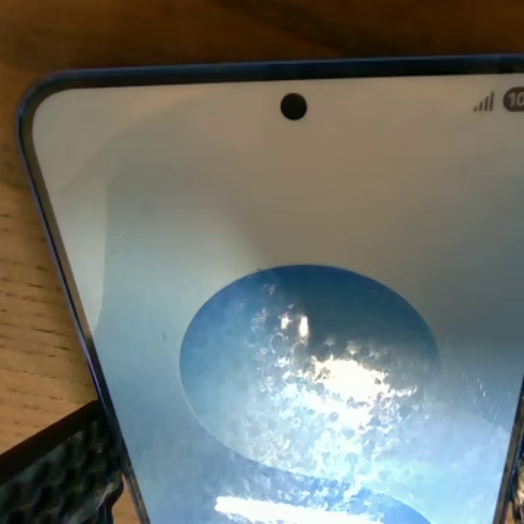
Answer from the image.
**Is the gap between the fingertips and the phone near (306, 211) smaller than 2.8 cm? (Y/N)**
N

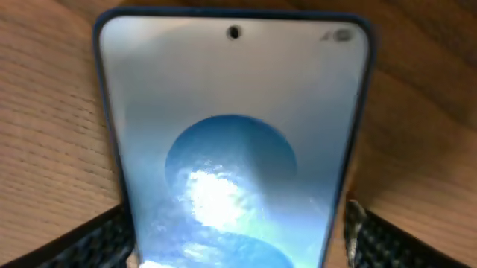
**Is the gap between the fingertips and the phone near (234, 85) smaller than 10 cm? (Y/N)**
Y

